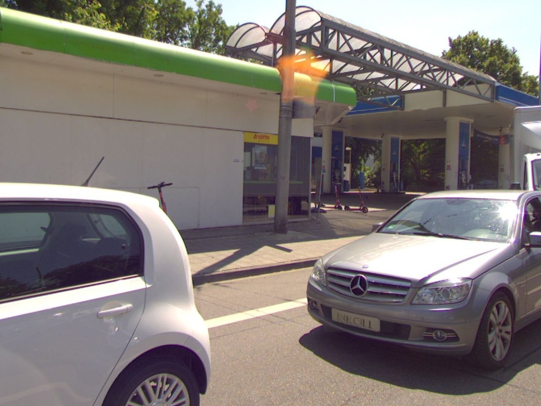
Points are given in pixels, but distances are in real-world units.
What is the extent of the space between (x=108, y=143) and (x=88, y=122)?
601 millimetres

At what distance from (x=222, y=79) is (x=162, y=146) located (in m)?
2.00

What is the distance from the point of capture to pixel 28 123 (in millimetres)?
8452

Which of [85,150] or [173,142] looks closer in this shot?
[85,150]

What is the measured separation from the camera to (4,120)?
8.15 m

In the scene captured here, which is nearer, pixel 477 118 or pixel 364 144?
pixel 477 118

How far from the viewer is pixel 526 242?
15.4 ft

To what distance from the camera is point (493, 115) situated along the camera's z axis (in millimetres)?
27216

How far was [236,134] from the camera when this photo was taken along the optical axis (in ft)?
39.5

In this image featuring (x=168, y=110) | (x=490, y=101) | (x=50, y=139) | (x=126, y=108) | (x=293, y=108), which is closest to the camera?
(x=50, y=139)

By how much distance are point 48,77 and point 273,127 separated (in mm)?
6076

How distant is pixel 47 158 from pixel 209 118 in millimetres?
4030

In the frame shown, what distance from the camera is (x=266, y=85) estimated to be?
11066 mm

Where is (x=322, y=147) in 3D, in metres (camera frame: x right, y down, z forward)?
(3.65, -3.80, 33.63)

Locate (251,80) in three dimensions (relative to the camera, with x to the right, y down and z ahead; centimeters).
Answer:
(-46, -272, 1072)

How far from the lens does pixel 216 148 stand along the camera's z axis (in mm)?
11645

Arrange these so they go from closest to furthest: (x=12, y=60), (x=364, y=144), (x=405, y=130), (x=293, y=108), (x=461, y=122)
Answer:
(x=12, y=60), (x=293, y=108), (x=461, y=122), (x=405, y=130), (x=364, y=144)

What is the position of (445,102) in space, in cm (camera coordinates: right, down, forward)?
(836, -468, 2325)

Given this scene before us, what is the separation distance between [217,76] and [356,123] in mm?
22961

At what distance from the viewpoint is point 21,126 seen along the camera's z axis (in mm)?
8383

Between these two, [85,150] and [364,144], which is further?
[364,144]

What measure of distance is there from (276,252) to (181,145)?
3.51 meters

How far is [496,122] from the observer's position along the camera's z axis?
3064cm
